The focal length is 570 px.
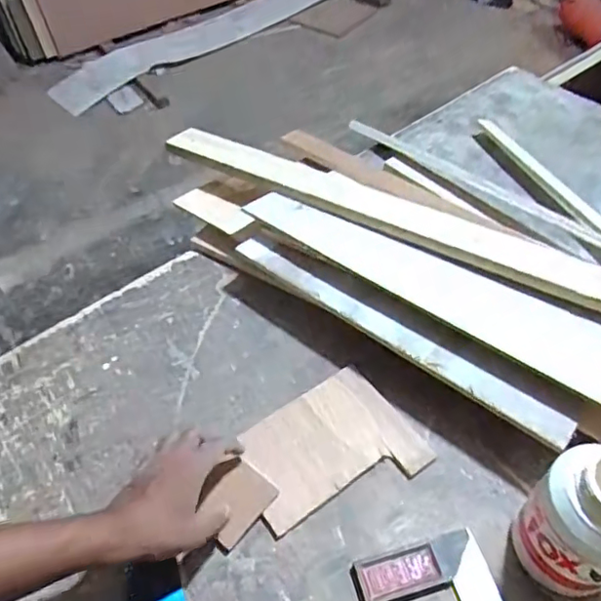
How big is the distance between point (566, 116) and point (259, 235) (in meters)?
0.67

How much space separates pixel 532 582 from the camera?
0.54 metres

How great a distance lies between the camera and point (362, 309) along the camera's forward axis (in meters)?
0.70

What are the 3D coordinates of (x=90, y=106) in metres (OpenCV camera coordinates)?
(-0.890, -0.819, 2.404)

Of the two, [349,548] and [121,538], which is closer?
[121,538]

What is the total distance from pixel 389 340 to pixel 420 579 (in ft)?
0.83

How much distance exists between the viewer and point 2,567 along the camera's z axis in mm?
417

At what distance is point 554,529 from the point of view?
486 millimetres

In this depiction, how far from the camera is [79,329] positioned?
739 millimetres

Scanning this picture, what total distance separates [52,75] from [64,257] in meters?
1.16

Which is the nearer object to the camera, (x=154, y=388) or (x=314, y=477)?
(x=314, y=477)

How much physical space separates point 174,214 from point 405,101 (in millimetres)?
1338

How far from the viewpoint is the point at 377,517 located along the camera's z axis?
583 millimetres

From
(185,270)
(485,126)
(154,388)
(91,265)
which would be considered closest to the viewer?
(154,388)

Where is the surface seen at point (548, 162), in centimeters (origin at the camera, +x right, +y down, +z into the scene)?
(41.9, -23.3, 95.9)

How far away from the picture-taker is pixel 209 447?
55.8 cm

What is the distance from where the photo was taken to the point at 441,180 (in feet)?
2.93

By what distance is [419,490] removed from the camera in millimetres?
600

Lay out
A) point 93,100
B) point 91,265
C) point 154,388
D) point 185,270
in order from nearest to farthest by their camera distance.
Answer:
point 154,388, point 185,270, point 91,265, point 93,100

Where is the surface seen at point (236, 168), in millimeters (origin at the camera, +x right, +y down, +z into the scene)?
(-91, -189, 813)

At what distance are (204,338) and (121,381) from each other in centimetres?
11.6

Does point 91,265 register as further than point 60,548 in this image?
Yes

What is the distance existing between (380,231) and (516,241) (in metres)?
0.17
